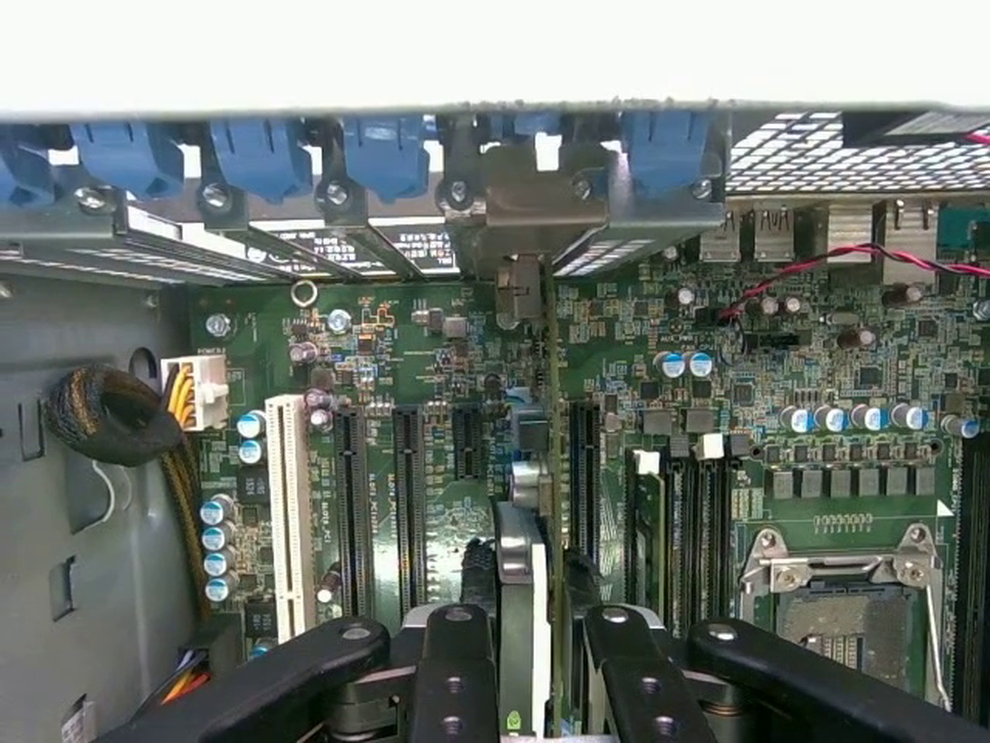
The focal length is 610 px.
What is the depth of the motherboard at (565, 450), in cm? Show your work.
Physical span ≈ 26.8 cm
Edge pixels: (229, 424), (971, 483)
Span in the image = √((971 − 229)² + (483 − 424)²) = 744 px
Distance = focal length × physical span ÷ span in the image = 610 × 26.8 ÷ 744 = 22.0 cm
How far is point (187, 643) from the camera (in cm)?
20.0
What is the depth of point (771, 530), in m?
0.219
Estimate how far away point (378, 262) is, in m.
0.169
